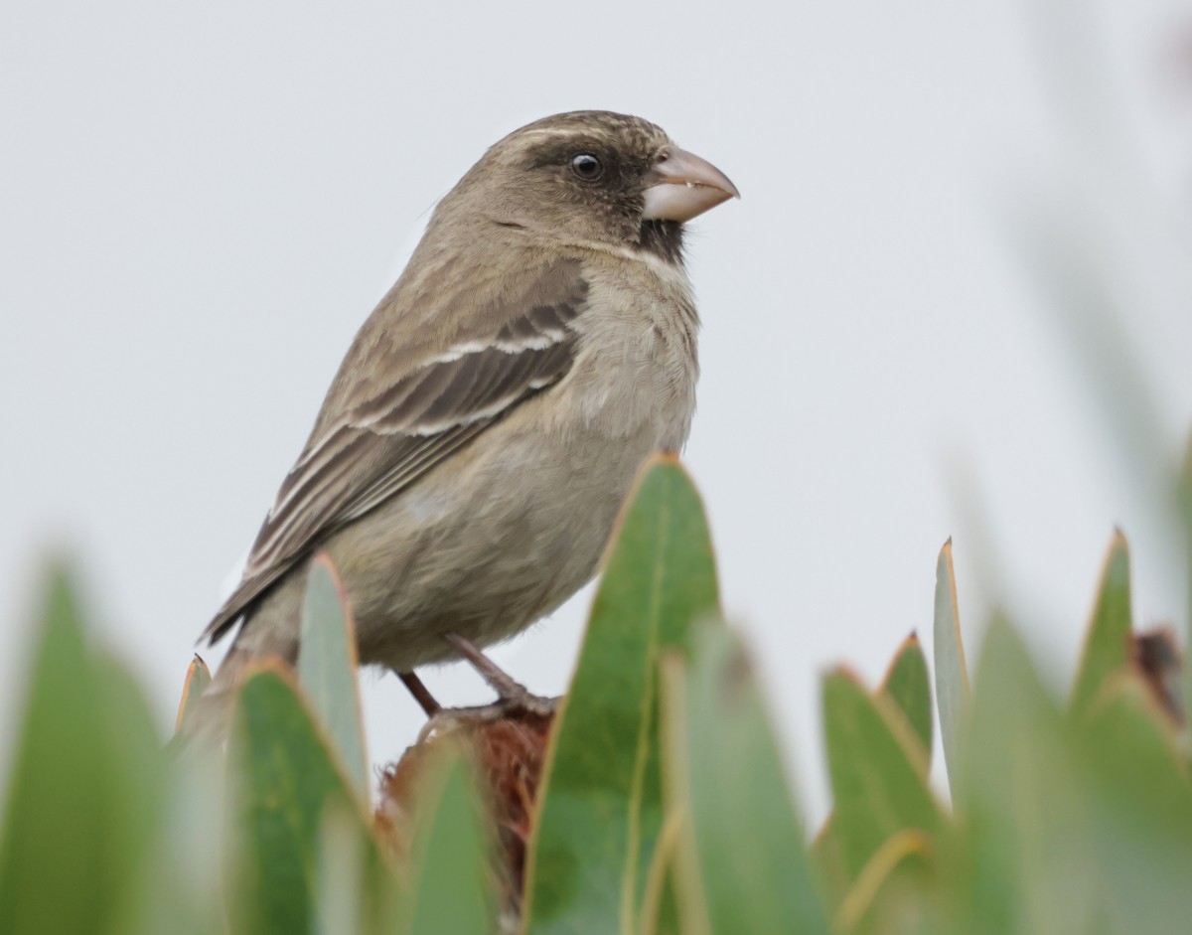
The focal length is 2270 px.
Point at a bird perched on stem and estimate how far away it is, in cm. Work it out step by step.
Position in the image: (495, 402)
Opposite edges: (209, 716), (667, 140)
Size in pixels = sqrt((667 - 209)^2 + (716 - 140)^2) = 736 px
Real size: about 10.4 cm
Distance from the camera = focal length * real size / size in pixels = 2270 * 10.4 / 736 = 32.1 cm
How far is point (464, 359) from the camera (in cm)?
32.8
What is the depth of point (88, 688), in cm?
16.1
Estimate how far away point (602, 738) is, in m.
0.180
